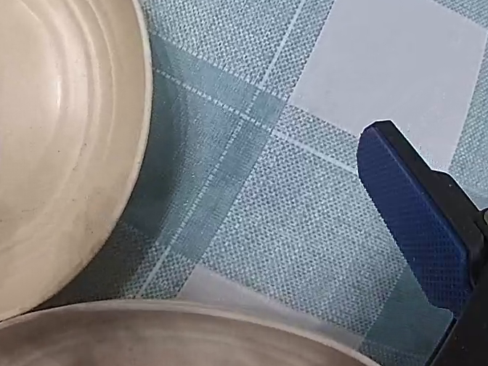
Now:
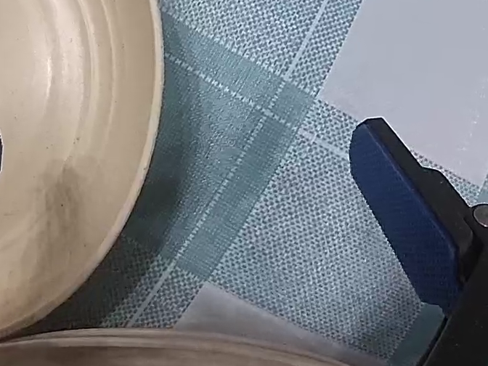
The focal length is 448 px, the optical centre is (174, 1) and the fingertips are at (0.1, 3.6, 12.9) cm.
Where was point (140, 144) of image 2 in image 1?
[134, 146]
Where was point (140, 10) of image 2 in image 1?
[132, 33]
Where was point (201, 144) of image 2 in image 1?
[189, 145]
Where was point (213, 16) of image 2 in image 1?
[196, 36]
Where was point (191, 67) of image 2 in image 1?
[179, 80]
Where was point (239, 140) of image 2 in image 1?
[221, 141]
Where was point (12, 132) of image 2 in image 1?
[27, 140]
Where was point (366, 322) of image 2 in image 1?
[342, 299]
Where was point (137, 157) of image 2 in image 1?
[131, 157]
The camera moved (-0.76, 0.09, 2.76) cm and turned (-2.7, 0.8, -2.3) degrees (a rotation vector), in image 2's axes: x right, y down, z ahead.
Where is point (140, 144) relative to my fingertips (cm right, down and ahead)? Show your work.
Same point in image 1: (134, 146)
Lens distortion: small
With the camera's turn undone = (134, 146) rotated by (2.7, -0.8, 2.3) degrees = (123, 121)
Parallax in y = 121 − 144 = -23 px
Pixels from centre = 121 − 1 = 120 px
Depth = (focal length × move down − pixels from centre × move ahead) / parallax = (448 × 0.09 − 120 × 2.76) / (-23) = (40.32 − 331.2) / (-23) = -290.88 / (-23) = 12.6 cm
Right of the camera = (x − centre x) × depth / focal length = (140 − 174) × 12.6 / 448 = -1.0 cm
Down from the camera = (y − centre y) × depth / focal length = (144 − 1) × 12.6 / 448 = 4.0 cm
Offset = (right, down, depth) − fingertips = (-1.0, 4.0, 12.6) − (0.1, 3.6, 12.9) = (-1.1, 0.4, -0.3) cm
Would the fingertips close on that exact spot? yes
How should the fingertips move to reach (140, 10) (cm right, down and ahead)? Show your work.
Same point in image 1: (132, 33)
Lens distortion: small
With the camera's turn undone = (132, 33) rotated by (2.7, -0.8, 2.3) degrees = (125, 10)
Parallax in x = 125 − 140 = -15 px
Pixels from centre = 125 − 174 = -49 px
Depth = (focal length × move right − pixels from centre × move ahead) / parallax = (448 × (-0.76) − (-49) × 2.76) / (-15) = (-340.48 − (-135.24)) / (-15) = -205.24 / (-15) = 13.7 cm
Right of the camera = (x − centre x) × depth / focal length = (140 − 174) × 13.7 / 448 = -1.0 cm
Down from the camera = (y − centre y) × depth / focal length = (10 − 1) × 13.7 / 448 = 0.3 cm
Offset = (right, down, depth) − fingertips = (-1.0, 0.3, 13.7) − (0.1, 3.6, 12.9) = (-1.1, -3.3, 0.8) cm
Would the fingertips close on that exact spot? no
